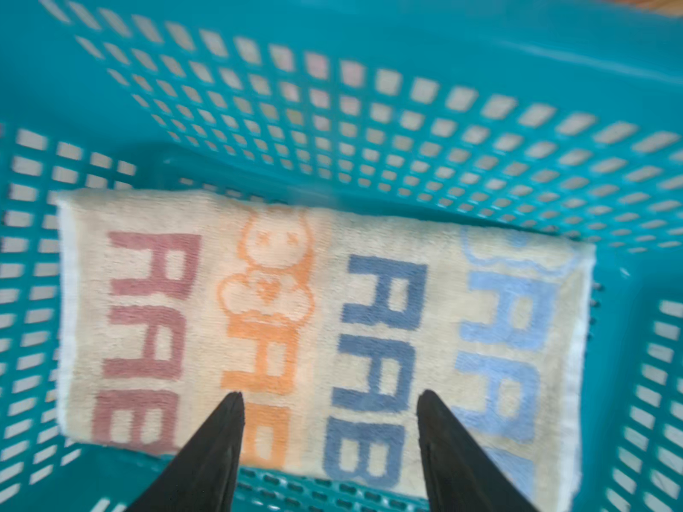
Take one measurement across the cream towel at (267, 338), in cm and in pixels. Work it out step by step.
Physical size ~ 25.4 cm
Opposite edges: (62, 313), (580, 377)
Size in the image = sqrt((580 - 62)**2 + (377 - 313)**2) = 522 px
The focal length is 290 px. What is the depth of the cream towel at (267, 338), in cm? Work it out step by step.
Distance from the camera = focal length * physical size / size in the image = 290 * 25.4 / 522 = 14.1 cm
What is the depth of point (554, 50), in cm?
6.4
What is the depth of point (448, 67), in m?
0.073
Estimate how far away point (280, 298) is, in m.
0.153
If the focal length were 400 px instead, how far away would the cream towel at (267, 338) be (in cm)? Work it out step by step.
Distance from the camera = focal length * physical size / size in the image = 400 * 25.4 / 522 = 19.5 cm
